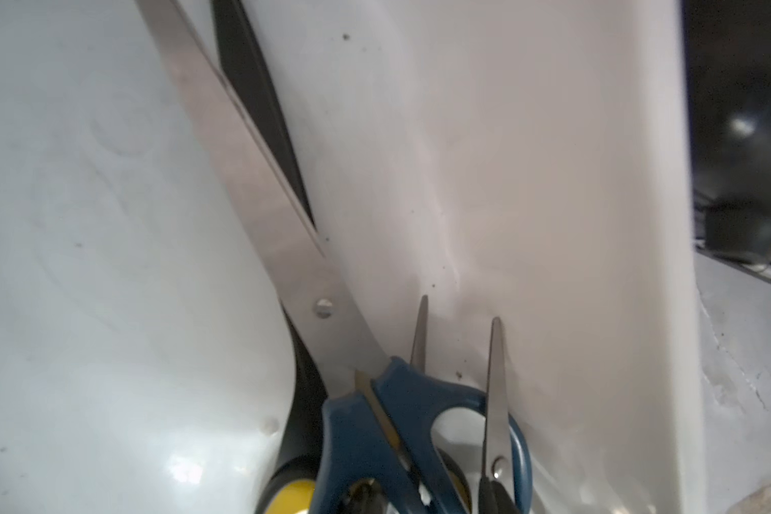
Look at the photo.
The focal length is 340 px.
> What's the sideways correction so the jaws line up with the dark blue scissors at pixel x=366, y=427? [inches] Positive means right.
-0.6
